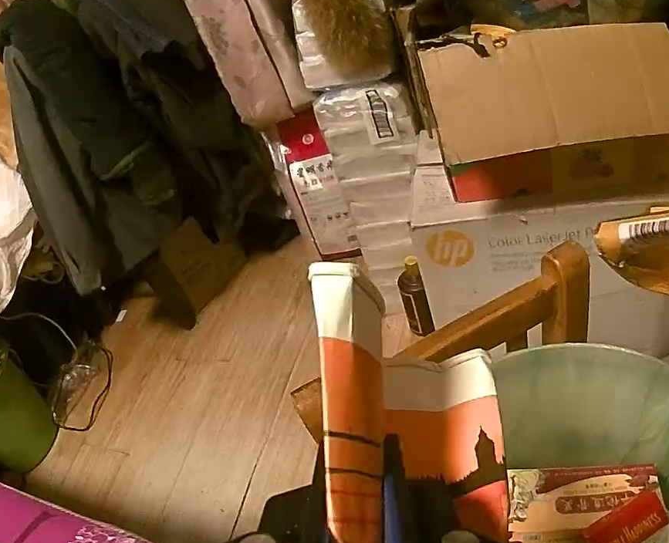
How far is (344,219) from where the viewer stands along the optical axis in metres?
1.30

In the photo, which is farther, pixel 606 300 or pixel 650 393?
pixel 606 300

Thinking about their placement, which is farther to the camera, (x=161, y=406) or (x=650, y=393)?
(x=161, y=406)

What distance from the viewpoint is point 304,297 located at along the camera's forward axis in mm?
1337

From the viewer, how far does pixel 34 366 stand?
1234 millimetres

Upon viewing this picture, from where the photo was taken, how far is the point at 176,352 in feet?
4.35

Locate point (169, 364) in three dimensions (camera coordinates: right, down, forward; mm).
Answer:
(-480, 257, 1295)

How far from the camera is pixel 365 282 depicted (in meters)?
0.11

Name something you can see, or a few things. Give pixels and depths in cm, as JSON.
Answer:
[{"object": "flattened orange-and-white paper carton", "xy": [353, 387], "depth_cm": 9.5}]

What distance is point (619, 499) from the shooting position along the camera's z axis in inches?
10.31

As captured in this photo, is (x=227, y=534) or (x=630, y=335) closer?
(x=630, y=335)

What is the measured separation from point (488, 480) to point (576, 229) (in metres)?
0.55

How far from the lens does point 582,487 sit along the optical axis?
28.1cm

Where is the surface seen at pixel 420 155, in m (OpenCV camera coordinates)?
(0.144, -0.202, 0.790)

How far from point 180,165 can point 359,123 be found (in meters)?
0.49

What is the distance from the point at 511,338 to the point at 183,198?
1.01 m

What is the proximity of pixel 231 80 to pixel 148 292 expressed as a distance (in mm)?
890

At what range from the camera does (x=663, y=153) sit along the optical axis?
0.52m
